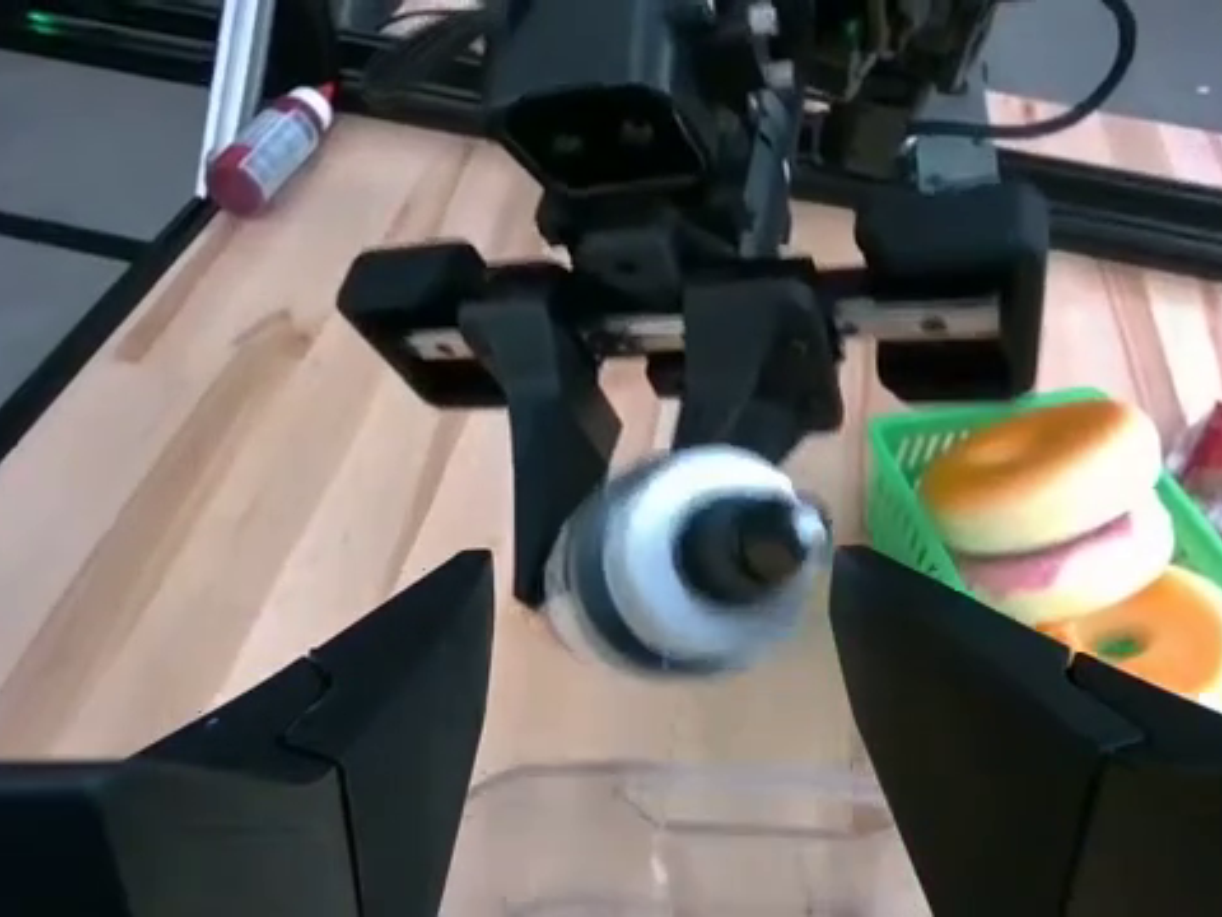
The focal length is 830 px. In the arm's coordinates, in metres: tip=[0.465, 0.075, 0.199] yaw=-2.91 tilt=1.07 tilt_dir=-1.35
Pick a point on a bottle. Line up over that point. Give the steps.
Bottle: at (260, 161)
Where the gripper would land: (683, 594)
Error right in the picture ≈ -0.199 m
Error up in the picture ≈ 0.363 m
Picture right, in the arm's axes = (cos(yaw), sin(yaw)) = (cos(-2.91), sin(-2.91)) = (-0.973, -0.230)
Picture up, in the arm's axes = (-sin(yaw), cos(yaw)) = (0.230, -0.973)
Move = error right · picture right + error up · picture up = -0.199 · (-0.973, -0.230) + 0.363 · (0.230, -0.973) = (0.277, -0.307) m
Goal = tip + move = (0.465, 0.075) + (0.277, -0.307) = (0.742, -0.232) m
Length of the move = √(0.277² + (-0.307)²) = 0.413 m
Lined up already (within 0.02 m)? 0.413 ≥ 0.02, so no
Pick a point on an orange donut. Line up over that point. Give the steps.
Orange donut: at (1172, 635)
Where the gripper would land: (683, 594)
Error right in the picture ≈ 0.191 m
Error up in the picture ≈ 0.081 m (measured in the arm's xy plane; from this camera angle, the point appears below the landing spot)
Picture right, in the arm's axes = (cos(yaw), sin(yaw)) = (cos(-2.91), sin(-2.91)) = (-0.973, -0.230)
Picture up, in the arm's axes = (-sin(yaw), cos(yaw)) = (0.230, -0.973)
Move = error right · picture right + error up · picture up = 0.191 · (-0.973, -0.230) + 0.081 · (0.230, -0.973) = (-0.167, -0.123) m
Goal = tip + move = (0.465, 0.075) + (-0.167, -0.123) = (0.298, -0.048) m
Length of the move = √((-0.167)² + (-0.123)²) = 0.207 m
Lined up already (within 0.02 m)? 0.207 ≥ 0.02, so no
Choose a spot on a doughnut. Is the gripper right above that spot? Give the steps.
Doughnut: at (1052, 469)
Where the gripper would land: (683, 594)
Error right in the picture ≈ 0.148 m
Error up in the picture ≈ 0.125 m
Picture right, in the arm's axes = (cos(yaw), sin(yaw)) = (cos(-2.91), sin(-2.91)) = (-0.973, -0.230)
Picture up, in the arm's axes = (-sin(yaw), cos(yaw)) = (0.230, -0.973)
Move = error right · picture right + error up · picture up = 0.148 · (-0.973, -0.230) + 0.125 · (0.230, -0.973) = (-0.115, -0.156) m
Goal = tip + move = (0.465, 0.075) + (-0.115, -0.156) = (0.350, -0.081) m
Length of the move = √((-0.115)² + (-0.156)²) = 0.194 m
Lined up (within 0.02 m)? 0.194 ≥ 0.02, so no
